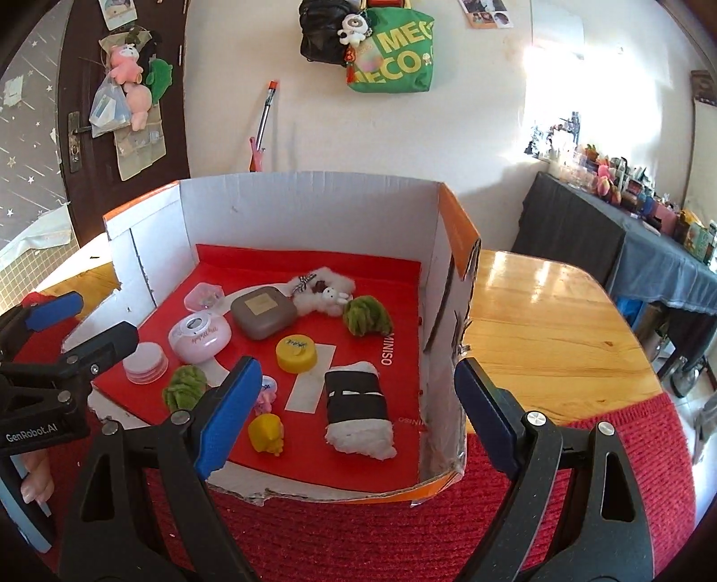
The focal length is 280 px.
Could you estimate how far point <529, 167> is from the camera?

roughly 98.1 cm

What's the z-distance of point <379, 486> from the camera?

roughly 11.5 cm

distance from camera to point <429, 455>?

roughly 12.6 cm

